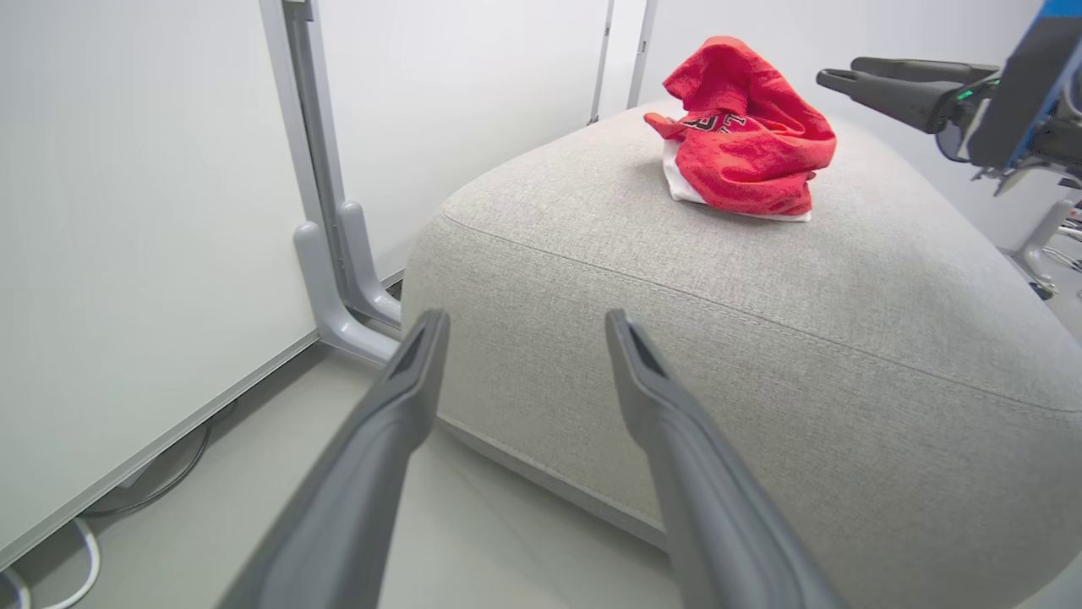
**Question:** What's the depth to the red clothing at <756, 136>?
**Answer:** 30.4 cm

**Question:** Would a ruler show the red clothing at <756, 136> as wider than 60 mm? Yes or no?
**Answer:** yes

